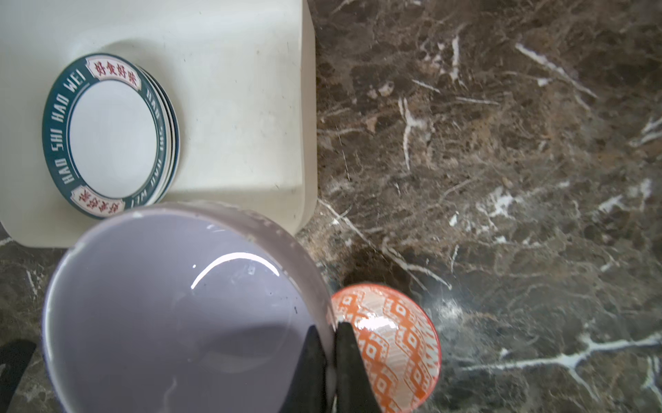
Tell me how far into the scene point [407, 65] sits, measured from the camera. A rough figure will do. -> 24 cm
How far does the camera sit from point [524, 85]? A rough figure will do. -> 22 cm
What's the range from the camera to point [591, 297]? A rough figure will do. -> 22 cm
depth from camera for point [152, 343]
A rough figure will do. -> 11 cm
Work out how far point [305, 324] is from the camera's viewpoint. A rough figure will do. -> 11 cm
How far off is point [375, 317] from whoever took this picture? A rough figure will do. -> 24 cm
